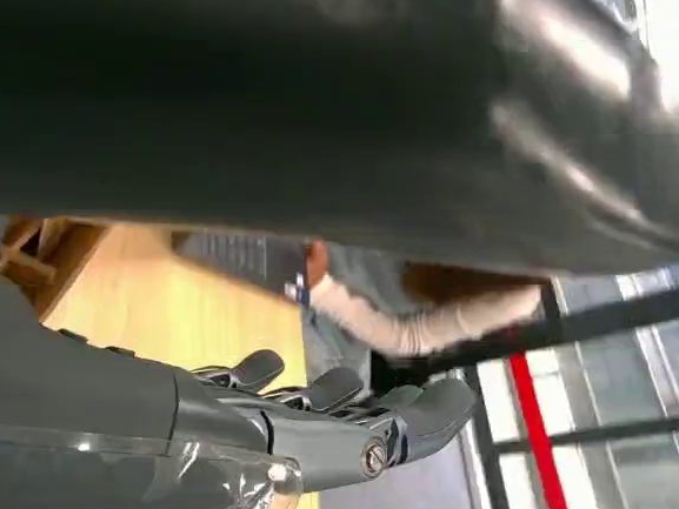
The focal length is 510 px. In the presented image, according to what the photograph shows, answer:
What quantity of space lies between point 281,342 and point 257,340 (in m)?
0.048

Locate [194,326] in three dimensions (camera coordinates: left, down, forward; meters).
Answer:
(0.153, 0.076, 0.536)

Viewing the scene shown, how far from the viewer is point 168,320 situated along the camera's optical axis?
0.507m

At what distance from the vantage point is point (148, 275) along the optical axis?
0.502m

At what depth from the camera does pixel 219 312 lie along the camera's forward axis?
57.5 centimetres

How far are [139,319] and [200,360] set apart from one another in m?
0.084

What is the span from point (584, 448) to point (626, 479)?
22.7cm

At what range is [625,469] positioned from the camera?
259.6cm

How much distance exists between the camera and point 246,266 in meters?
0.621

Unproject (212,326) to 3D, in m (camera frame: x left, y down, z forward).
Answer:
(0.140, 0.079, 0.559)

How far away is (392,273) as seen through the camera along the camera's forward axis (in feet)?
3.369

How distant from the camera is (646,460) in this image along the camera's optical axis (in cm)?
255.1

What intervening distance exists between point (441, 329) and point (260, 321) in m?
0.486

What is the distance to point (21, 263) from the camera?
0.933ft

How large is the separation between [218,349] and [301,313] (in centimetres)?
18.1

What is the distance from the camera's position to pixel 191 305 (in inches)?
21.28

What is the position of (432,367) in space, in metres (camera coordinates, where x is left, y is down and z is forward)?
(-0.198, 0.241, 1.092)

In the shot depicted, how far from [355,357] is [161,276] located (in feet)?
2.019
